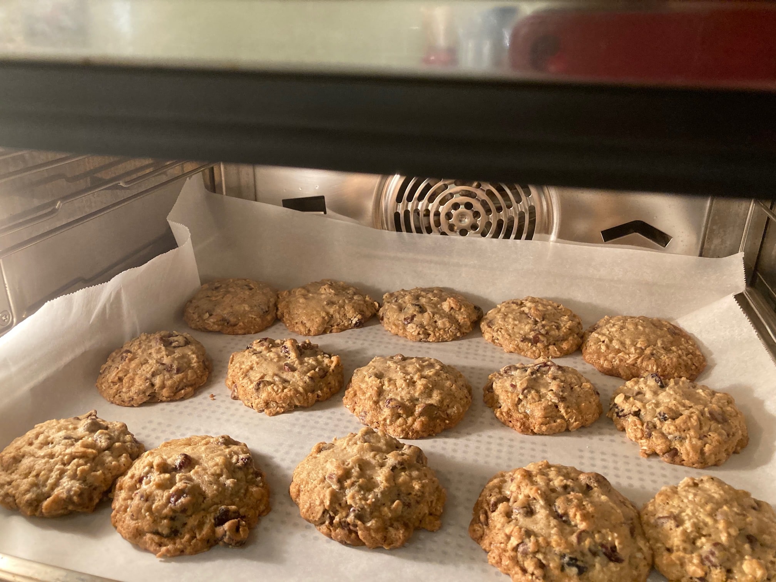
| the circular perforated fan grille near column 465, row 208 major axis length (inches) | 5.0 |
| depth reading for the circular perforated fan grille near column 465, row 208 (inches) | 22.8 |
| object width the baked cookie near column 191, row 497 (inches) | 3.3 |
